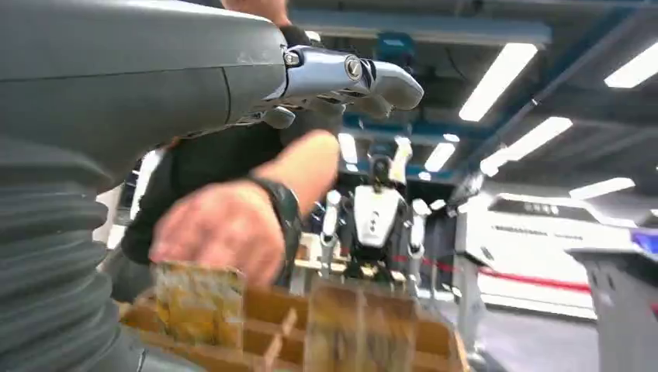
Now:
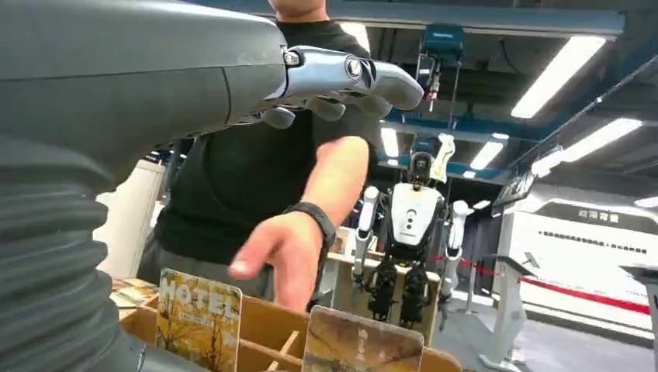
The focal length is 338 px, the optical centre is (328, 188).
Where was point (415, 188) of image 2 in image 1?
[376, 191]
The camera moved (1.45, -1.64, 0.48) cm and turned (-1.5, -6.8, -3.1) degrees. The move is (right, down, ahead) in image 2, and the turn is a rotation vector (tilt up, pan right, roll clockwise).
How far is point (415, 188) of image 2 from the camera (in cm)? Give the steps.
In image 1: (376, 191)
Lens distortion: small
Without the rotation = (376, 191) rotated by (1.5, 6.8, 3.1) degrees = (418, 186)
Parallax in x = 418 − 415 = 3 px, too small to triangulate
Depth by eye ≈ 212.1 cm
